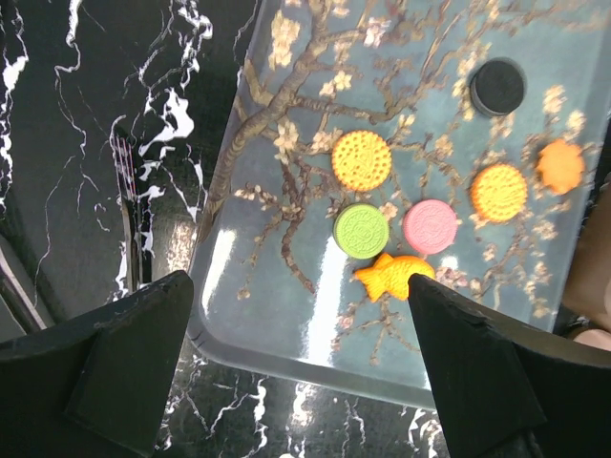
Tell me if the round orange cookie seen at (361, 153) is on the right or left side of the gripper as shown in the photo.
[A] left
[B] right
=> [B] right
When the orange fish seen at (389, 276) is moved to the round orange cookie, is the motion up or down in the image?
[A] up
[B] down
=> [A] up
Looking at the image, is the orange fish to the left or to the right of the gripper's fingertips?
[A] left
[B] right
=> [B] right
